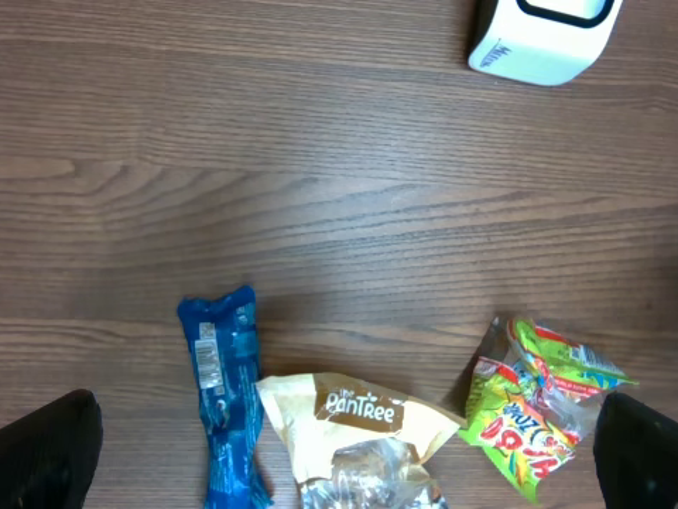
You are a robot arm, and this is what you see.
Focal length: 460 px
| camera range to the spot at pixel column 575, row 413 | 0.36 meters |
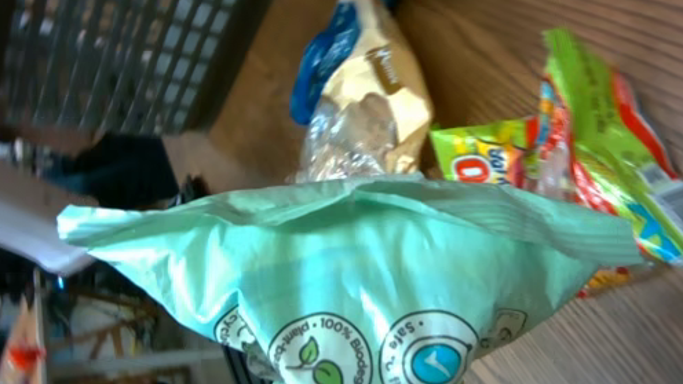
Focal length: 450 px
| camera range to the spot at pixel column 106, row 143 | 1.85 meters |
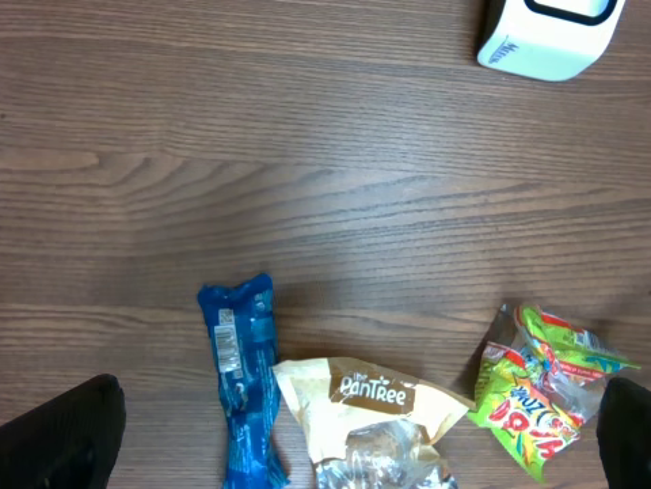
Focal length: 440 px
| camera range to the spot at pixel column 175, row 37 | 0.36 meters |
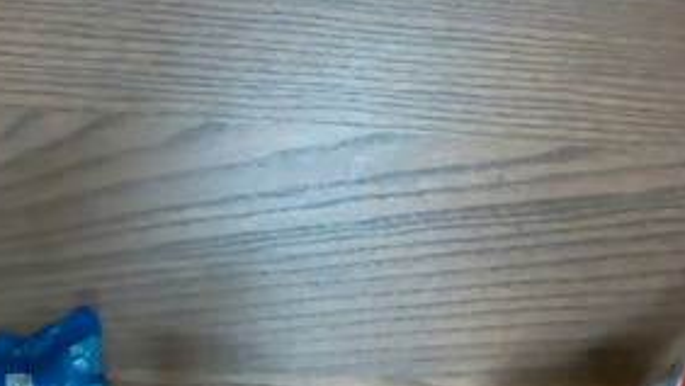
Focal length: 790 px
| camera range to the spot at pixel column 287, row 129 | 0.38 meters |
